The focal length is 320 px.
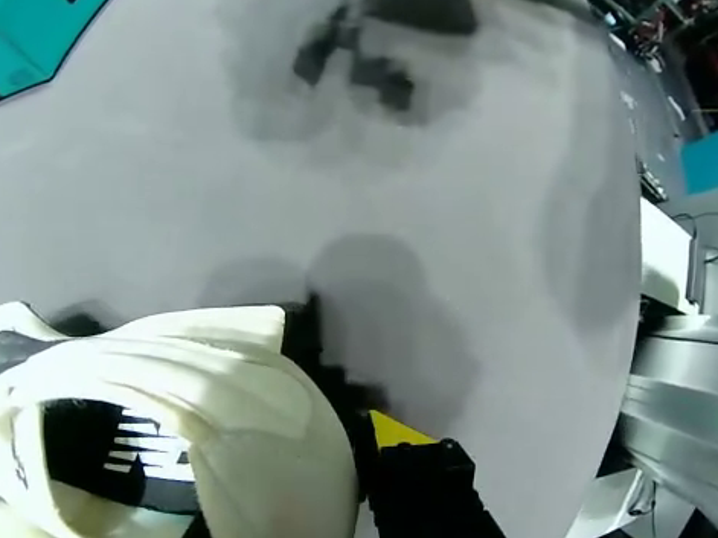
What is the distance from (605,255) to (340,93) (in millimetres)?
245

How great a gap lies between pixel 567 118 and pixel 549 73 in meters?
0.050

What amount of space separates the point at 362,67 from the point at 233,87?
3.62 inches

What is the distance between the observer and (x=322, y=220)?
0.625 feet

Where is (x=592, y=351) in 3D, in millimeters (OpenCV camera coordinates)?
(190, 62, 206)

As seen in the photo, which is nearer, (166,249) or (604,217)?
(166,249)

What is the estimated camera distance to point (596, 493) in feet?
1.407

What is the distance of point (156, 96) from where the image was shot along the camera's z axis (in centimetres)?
18.4

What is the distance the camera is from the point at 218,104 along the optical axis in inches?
7.45

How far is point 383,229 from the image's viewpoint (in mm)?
194

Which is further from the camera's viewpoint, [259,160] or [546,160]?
[546,160]

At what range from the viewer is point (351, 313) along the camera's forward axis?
18.8 cm

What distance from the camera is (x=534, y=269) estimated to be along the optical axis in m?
0.204

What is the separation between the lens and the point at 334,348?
18.5 centimetres

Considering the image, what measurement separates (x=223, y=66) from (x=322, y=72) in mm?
76

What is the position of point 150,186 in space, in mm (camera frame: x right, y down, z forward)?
(-139, -58, 180)

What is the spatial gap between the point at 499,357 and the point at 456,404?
43 mm

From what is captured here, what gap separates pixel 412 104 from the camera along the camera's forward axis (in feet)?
0.669

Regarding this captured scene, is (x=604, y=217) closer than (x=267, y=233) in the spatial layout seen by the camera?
No

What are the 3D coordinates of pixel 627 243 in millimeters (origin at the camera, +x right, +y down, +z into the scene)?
(246, -30, 220)

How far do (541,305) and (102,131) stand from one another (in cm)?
35.9
